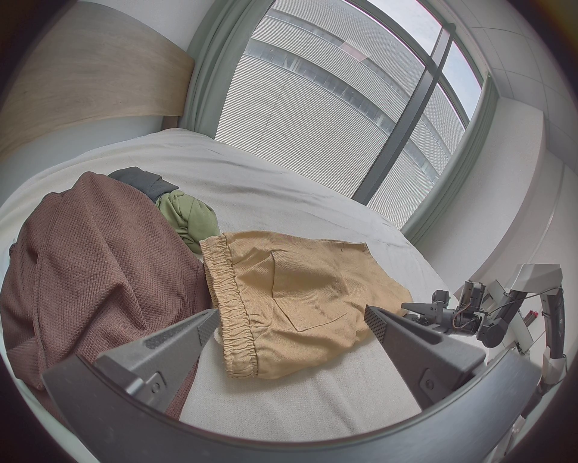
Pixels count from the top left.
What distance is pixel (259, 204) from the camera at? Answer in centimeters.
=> 42.3 cm
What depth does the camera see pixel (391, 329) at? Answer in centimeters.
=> 6.1 cm
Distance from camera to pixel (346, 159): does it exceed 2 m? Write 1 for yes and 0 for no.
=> 0
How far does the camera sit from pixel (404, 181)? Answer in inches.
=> 49.4 in
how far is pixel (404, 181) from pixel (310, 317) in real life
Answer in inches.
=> 64.5 in
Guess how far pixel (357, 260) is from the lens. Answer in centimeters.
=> 40.6 cm
